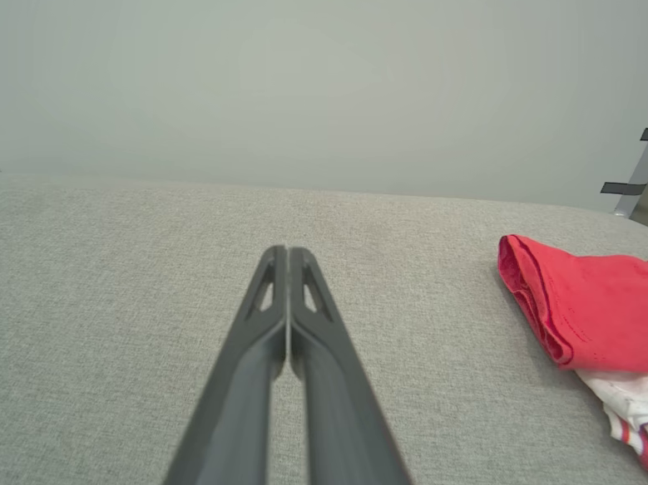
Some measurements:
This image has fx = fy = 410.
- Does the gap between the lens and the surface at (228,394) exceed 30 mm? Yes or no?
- yes
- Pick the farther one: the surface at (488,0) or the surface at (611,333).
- Looks like the surface at (488,0).
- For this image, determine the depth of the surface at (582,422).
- Around 255 mm.
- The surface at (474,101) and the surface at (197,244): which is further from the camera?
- Farther: the surface at (474,101)
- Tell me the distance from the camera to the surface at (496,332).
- About 305 mm.
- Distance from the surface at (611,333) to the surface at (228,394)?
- About 287 mm apart.
